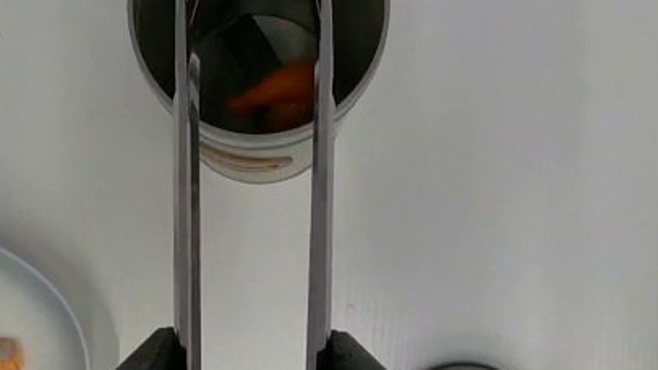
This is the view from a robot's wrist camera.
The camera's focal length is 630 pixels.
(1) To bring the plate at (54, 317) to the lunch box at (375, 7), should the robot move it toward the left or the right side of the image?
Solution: right
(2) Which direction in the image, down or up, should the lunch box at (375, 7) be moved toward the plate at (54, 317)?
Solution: down
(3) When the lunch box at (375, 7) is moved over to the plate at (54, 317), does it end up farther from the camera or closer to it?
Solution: farther
